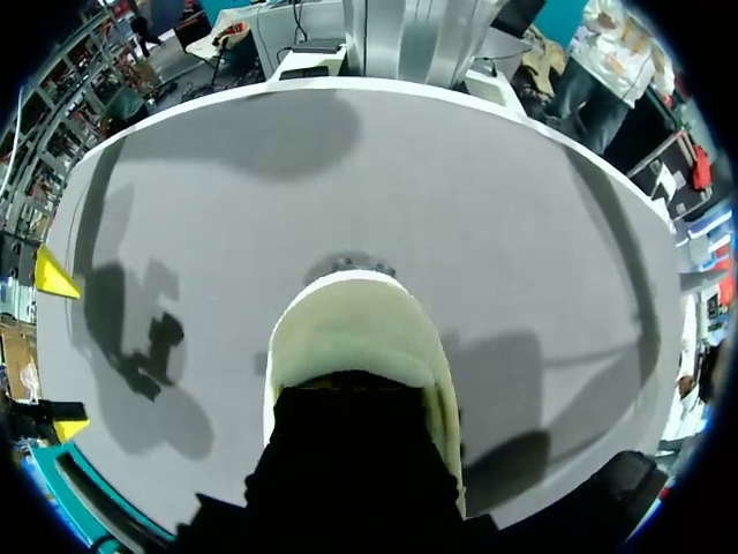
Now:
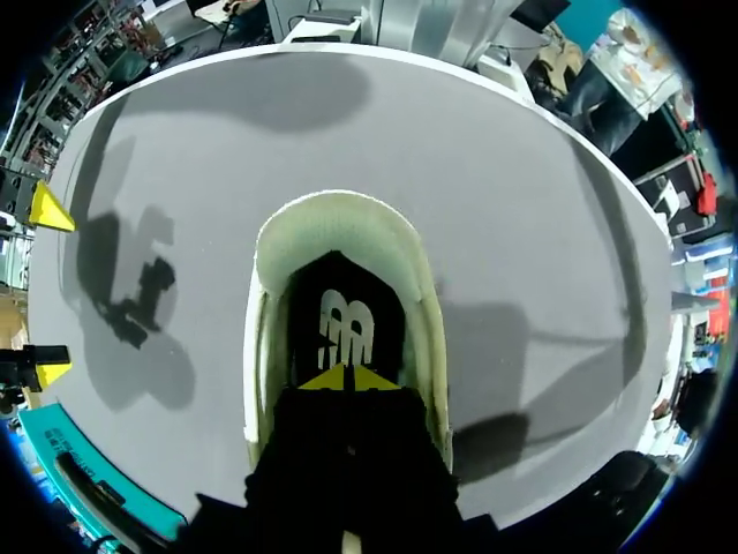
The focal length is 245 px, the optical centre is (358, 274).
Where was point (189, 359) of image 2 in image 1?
[204, 411]
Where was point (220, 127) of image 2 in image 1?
[215, 176]
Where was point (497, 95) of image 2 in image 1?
[487, 114]
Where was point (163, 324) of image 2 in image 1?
[175, 379]
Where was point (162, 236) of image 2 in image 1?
[167, 290]
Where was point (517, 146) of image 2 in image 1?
[513, 165]
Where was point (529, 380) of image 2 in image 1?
[548, 401]
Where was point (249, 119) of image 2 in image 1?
[243, 166]
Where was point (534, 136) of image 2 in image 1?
[529, 151]
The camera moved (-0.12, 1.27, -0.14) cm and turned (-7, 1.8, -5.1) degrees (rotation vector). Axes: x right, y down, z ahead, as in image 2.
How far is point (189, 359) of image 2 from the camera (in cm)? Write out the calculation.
In image 1: (204, 411)
Lens distortion: too large to triangulate
Estimated depth ≈ 15.8 cm
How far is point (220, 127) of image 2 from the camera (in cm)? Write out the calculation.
In image 1: (215, 176)
Lens distortion: too large to triangulate
Estimated depth ≈ 18.2 cm
